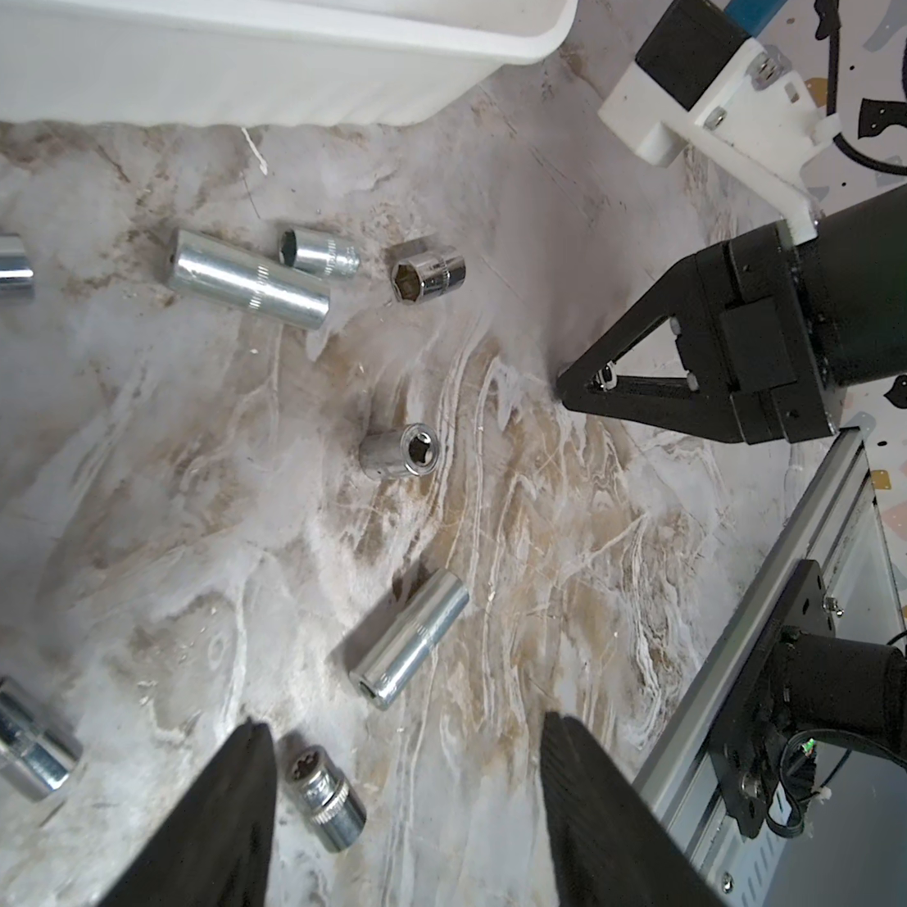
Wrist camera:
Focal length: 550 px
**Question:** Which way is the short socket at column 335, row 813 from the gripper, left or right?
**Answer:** Looks like left.

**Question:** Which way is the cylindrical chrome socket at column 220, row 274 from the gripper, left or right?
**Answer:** Looks like left.

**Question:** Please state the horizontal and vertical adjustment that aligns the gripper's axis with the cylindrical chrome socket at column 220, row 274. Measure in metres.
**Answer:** You'd move 0.054 m left and 0.055 m up.

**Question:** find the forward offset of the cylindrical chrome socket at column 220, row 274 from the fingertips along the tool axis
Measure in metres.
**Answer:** 0.097 m or so.

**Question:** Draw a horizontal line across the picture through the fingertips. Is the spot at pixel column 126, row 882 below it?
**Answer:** Yes.

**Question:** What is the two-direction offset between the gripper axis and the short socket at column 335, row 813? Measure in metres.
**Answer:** The gripper should go 0.023 m left and 0.080 m down.

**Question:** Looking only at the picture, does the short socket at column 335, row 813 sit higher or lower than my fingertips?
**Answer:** In the picture, the short socket at column 335, row 813 appears lower than the fingertips.

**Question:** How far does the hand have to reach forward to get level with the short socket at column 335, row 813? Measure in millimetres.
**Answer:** Close to 37 mm.

